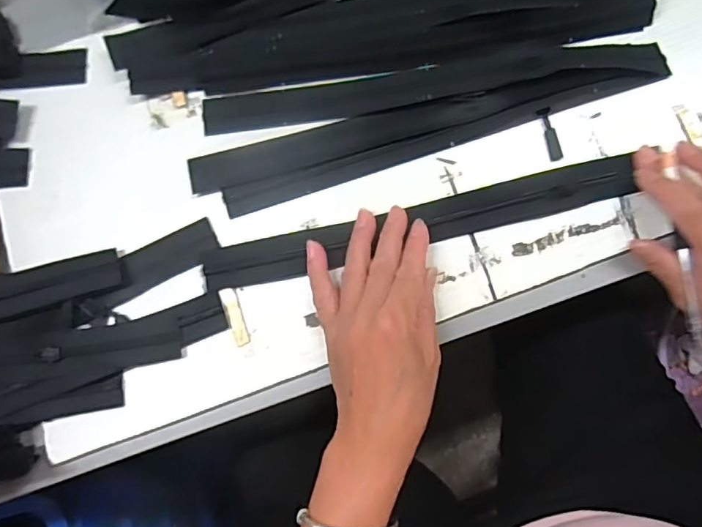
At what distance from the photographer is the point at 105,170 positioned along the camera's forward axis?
43.0 cm

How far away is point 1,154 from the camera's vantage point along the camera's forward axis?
0.44 meters

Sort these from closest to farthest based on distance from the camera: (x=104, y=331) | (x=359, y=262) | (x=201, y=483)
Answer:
1. (x=359, y=262)
2. (x=104, y=331)
3. (x=201, y=483)

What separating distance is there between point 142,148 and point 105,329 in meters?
0.14

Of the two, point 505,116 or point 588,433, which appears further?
point 588,433

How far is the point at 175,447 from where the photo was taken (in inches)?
31.90

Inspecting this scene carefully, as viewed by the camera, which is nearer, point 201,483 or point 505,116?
point 505,116

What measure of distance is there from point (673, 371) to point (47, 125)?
109.4 centimetres

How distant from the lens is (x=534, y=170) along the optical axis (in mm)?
391

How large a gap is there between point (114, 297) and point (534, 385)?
1.274 feet

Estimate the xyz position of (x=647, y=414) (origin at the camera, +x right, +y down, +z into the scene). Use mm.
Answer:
(281, 143, 495)

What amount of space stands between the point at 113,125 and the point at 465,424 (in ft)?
2.84

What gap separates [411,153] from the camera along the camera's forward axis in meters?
0.40

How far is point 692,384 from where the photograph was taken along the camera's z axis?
3.302 ft

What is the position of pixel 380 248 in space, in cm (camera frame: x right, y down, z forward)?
(2.1, -1.1, 37.6)

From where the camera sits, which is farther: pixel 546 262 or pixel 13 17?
pixel 13 17

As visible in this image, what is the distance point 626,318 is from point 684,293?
17.4 centimetres

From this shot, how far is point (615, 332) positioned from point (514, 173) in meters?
0.23

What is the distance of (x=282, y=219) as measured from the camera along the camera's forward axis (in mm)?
411

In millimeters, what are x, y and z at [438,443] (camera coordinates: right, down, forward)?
(171, 347, 1051)

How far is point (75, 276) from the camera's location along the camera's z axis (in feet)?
1.35

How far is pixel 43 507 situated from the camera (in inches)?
21.30

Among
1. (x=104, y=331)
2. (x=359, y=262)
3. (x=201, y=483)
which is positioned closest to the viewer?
(x=359, y=262)
